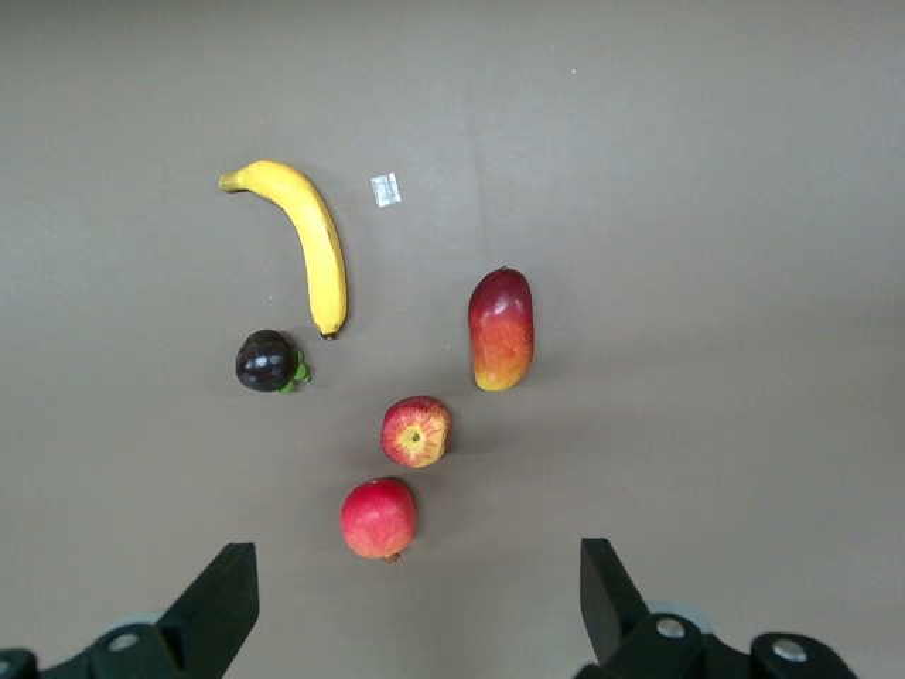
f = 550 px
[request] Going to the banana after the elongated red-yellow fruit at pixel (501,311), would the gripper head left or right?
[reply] Left
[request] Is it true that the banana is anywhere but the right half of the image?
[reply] Yes
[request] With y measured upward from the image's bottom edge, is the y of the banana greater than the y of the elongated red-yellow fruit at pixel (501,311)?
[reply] Yes
